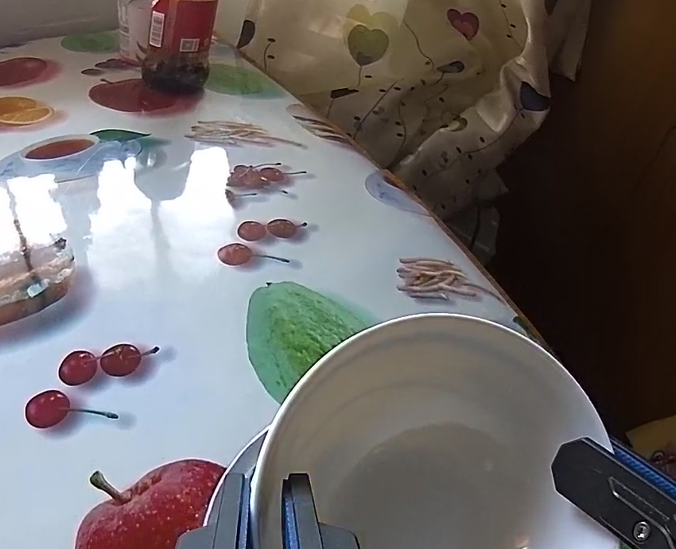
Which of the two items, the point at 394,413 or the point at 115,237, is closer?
the point at 394,413

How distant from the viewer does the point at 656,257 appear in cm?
79.9

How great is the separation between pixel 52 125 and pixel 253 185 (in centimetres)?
17.8

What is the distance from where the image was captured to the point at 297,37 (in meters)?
0.56

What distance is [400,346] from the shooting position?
0.459 ft

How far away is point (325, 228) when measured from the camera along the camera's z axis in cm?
32.7

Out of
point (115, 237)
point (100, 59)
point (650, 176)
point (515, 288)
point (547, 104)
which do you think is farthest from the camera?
point (515, 288)

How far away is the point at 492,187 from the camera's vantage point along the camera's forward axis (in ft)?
2.97

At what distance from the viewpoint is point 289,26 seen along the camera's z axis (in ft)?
1.82

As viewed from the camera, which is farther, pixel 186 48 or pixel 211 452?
pixel 186 48

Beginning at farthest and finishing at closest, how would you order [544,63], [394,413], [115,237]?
[544,63], [115,237], [394,413]

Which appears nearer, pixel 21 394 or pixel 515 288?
pixel 21 394

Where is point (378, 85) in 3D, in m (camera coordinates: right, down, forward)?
(0.057, -0.238, 0.581)

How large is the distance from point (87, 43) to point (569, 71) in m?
0.84

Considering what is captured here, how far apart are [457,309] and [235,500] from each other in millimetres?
237

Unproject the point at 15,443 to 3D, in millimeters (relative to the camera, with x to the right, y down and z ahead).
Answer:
(-133, 66, 161)

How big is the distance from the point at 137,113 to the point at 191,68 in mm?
72

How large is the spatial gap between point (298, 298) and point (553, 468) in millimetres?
171

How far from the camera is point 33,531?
0.456ft

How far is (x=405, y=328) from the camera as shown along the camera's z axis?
5.45 inches

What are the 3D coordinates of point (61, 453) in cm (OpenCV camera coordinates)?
(-11.2, 7.0, 16.6)

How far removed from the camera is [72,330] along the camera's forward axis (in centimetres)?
21.0
